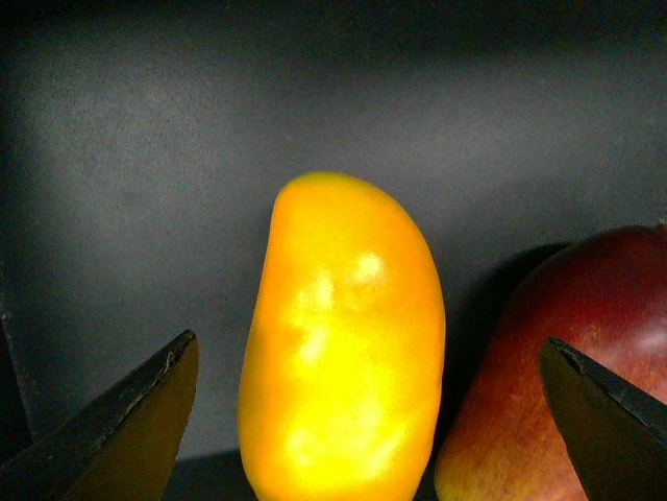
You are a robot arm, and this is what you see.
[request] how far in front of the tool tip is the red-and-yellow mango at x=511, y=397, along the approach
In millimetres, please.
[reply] 11 millimetres
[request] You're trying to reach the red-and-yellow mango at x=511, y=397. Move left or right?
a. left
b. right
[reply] b
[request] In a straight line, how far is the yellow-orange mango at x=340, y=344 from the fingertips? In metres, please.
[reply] 0.007 metres
